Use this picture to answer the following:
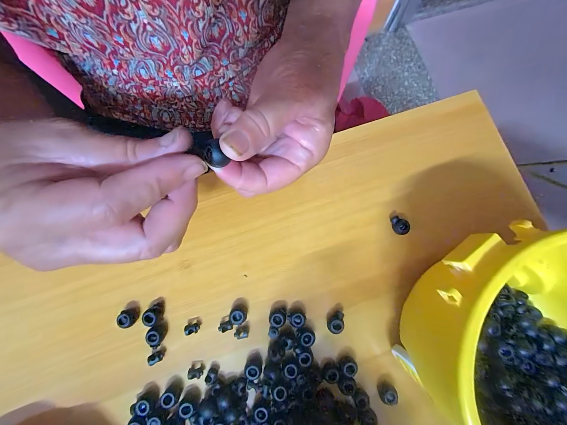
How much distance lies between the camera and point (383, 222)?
0.820 feet

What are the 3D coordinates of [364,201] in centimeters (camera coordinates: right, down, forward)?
(8.6, -1.2, 25.4)

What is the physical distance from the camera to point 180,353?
0.222 metres

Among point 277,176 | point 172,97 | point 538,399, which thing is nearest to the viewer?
point 277,176

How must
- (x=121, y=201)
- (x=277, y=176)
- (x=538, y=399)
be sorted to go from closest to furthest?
1. (x=121, y=201)
2. (x=277, y=176)
3. (x=538, y=399)

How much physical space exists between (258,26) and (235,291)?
0.847 ft

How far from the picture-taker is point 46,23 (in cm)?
21.1

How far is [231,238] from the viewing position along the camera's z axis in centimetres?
23.8

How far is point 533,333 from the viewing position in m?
0.214

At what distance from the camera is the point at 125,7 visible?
0.651 ft

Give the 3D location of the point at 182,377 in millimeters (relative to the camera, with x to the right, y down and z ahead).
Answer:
(-91, 150, 219)

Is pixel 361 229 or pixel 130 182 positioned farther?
pixel 361 229

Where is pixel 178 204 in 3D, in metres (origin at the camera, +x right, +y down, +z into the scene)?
(-0.054, -0.004, 0.125)

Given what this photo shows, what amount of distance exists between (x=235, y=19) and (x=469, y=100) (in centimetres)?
26.9

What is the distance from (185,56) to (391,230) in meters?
0.273

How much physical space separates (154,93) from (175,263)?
19.6cm

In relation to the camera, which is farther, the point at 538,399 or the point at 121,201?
the point at 538,399

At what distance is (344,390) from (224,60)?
34.6 centimetres

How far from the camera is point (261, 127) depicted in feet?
0.458

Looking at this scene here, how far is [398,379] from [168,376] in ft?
0.691

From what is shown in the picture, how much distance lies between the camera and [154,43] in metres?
0.227

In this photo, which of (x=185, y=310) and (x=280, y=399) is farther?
(x=185, y=310)

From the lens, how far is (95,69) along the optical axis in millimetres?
274
